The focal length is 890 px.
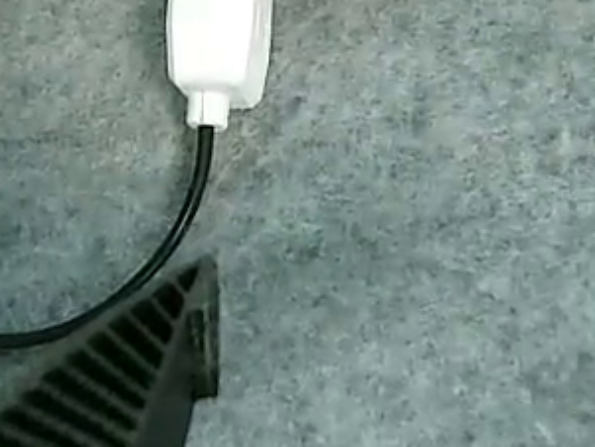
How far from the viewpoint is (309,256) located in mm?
206

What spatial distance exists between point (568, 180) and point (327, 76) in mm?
61

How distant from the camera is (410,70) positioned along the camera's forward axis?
215mm

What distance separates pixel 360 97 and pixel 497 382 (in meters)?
0.072

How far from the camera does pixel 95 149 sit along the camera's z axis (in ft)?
0.732

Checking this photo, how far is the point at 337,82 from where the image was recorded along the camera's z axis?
0.217 m

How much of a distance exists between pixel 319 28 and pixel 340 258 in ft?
0.196

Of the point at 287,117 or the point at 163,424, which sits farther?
the point at 287,117

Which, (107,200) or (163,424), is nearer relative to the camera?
(163,424)

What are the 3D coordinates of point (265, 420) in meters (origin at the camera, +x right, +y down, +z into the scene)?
(-0.007, 0.042, 0.196)

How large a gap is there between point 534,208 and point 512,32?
4.4 centimetres

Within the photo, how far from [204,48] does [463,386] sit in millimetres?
92

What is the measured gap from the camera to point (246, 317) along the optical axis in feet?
0.668

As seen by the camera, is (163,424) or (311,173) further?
(311,173)

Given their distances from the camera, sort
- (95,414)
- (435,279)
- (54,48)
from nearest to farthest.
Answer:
1. (95,414)
2. (435,279)
3. (54,48)

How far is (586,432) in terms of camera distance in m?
0.187

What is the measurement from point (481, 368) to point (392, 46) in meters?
0.079

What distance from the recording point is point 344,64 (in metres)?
0.218

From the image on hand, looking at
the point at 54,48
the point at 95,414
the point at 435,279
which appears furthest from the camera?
the point at 54,48

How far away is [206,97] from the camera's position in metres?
0.203

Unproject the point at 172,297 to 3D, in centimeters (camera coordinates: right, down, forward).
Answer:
(-1.7, 1.0, 12.4)

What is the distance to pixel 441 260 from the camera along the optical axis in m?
0.201

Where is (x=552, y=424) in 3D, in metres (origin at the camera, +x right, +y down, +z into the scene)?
(0.051, 0.040, 0.188)
